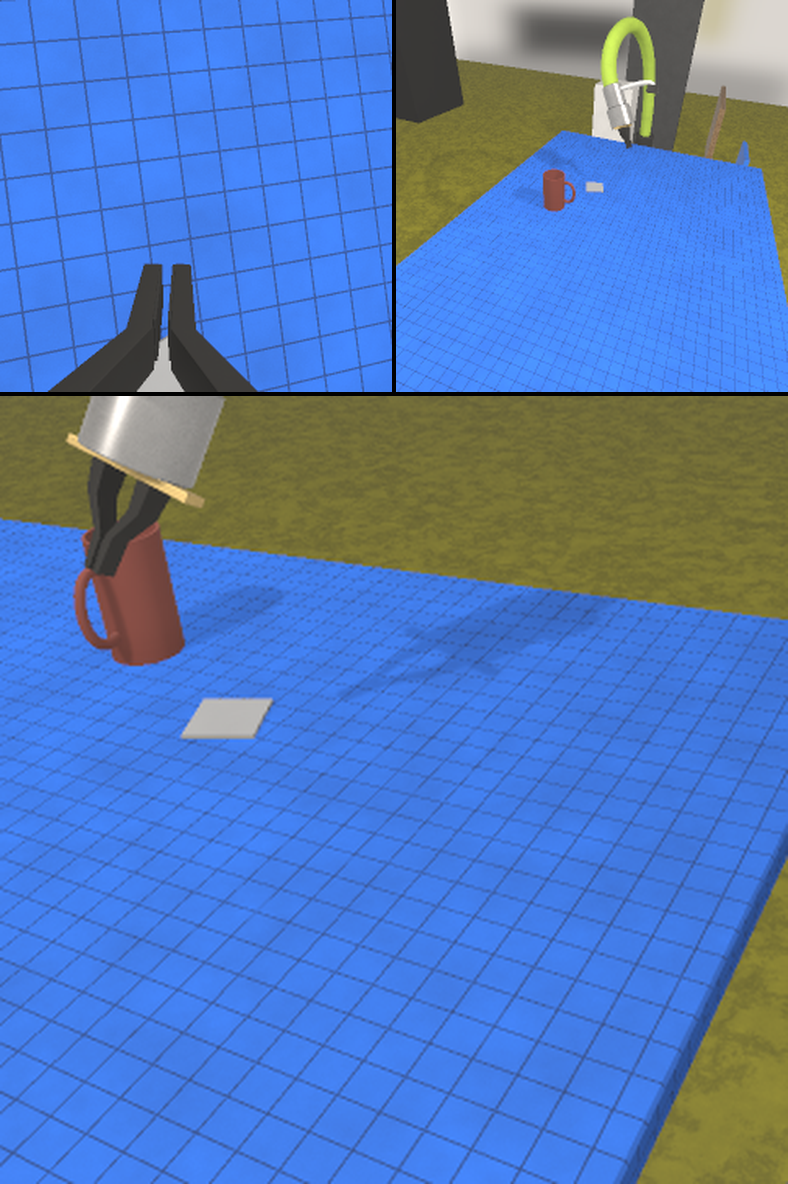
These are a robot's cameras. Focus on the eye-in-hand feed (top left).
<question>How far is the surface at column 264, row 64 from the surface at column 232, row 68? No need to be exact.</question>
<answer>2cm</answer>
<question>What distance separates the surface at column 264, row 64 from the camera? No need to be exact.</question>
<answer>35cm</answer>
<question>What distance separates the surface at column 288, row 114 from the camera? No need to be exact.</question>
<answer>35cm</answer>
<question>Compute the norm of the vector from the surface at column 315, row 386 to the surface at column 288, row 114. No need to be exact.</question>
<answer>17cm</answer>
